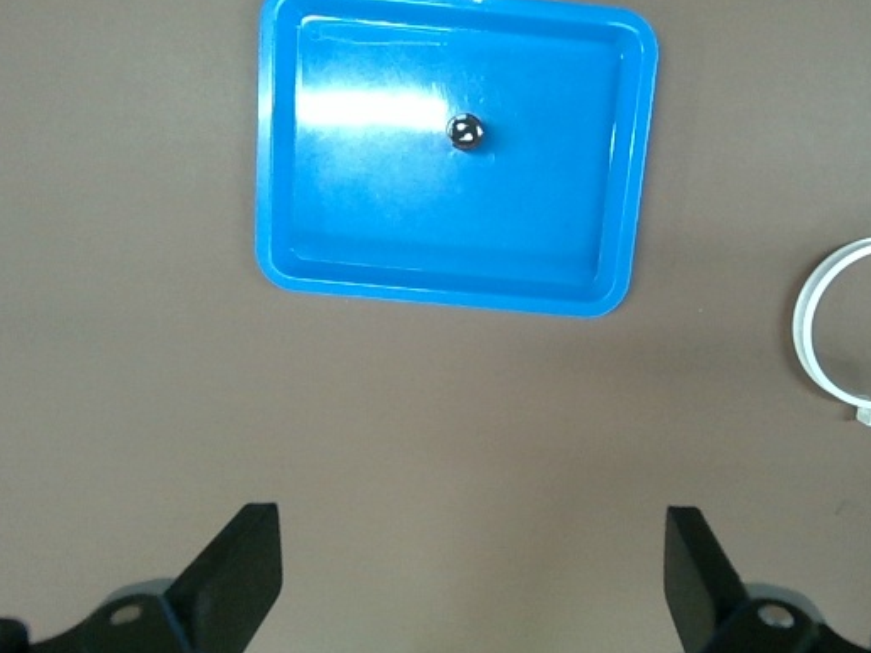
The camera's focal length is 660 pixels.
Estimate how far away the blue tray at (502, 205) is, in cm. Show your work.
Actual size ≈ 33.3 cm
Opposite edges: (259, 130), (644, 166)
Size in pixels = √((644 - 259)² + (166 - 130)²) = 387 px
Distance = focal length × actual size / size in pixels = 660 × 33.3 / 387 = 56.8 cm
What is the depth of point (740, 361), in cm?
63.2
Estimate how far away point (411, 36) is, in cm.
56.6
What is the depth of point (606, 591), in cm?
67.9
